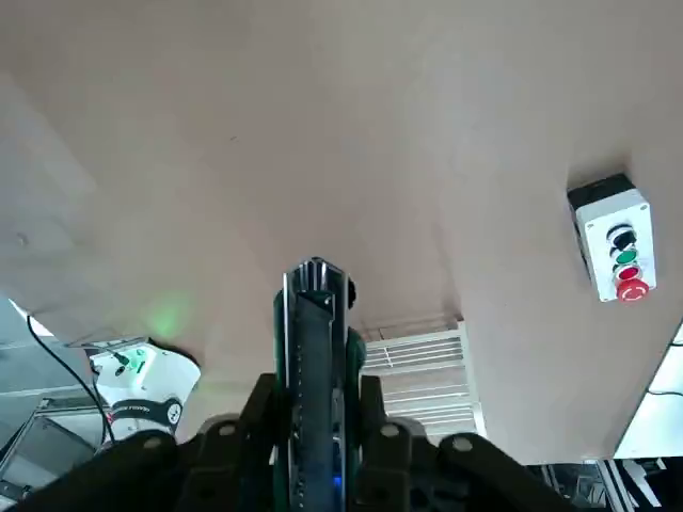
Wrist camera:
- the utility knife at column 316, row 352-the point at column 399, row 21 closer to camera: the utility knife at column 316, row 352
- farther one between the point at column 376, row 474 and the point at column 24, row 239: the point at column 24, row 239
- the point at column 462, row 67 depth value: 43.3 cm
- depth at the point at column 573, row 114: 46.2 cm
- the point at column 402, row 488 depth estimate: 8.0 cm
